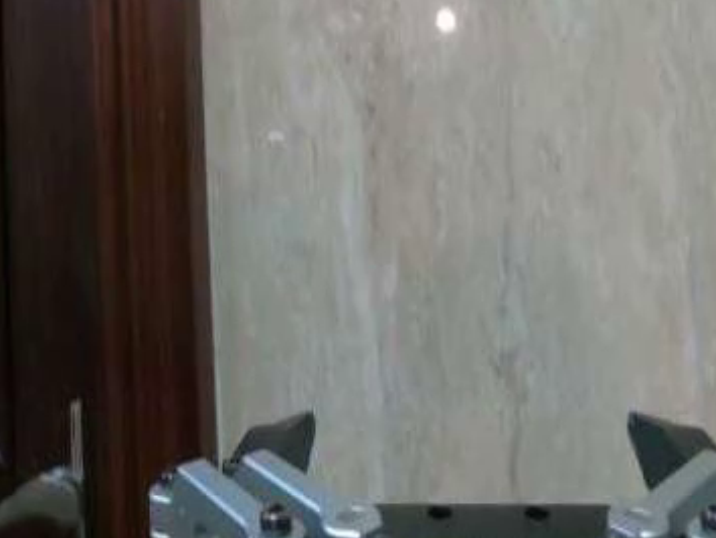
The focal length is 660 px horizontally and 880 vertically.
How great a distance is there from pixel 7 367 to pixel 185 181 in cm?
23.6

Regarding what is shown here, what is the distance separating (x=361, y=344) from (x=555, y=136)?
12.6 centimetres

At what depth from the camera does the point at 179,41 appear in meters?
0.331

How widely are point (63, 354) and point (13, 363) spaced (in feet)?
0.123

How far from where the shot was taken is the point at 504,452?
32.7 cm

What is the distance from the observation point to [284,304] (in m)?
0.347

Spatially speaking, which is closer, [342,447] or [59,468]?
[342,447]

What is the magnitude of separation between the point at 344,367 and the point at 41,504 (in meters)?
0.220

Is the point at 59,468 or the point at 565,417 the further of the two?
the point at 59,468

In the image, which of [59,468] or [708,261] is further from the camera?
[59,468]

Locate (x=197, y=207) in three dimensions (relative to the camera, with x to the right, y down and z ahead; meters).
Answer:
(-0.078, -0.024, 0.337)

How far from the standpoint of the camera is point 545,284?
1.054ft

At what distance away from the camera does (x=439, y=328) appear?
332mm

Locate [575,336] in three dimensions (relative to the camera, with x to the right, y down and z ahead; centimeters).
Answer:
(10.9, 2.5, 31.9)

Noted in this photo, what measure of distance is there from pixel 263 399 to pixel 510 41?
187 millimetres

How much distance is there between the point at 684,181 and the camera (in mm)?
307

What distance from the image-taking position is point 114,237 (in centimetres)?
34.5

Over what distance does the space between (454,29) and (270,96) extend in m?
0.099

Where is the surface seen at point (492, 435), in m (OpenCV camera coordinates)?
(0.068, 0.063, 0.328)

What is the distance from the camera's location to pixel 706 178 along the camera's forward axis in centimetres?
30.5

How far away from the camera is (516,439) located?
326 millimetres
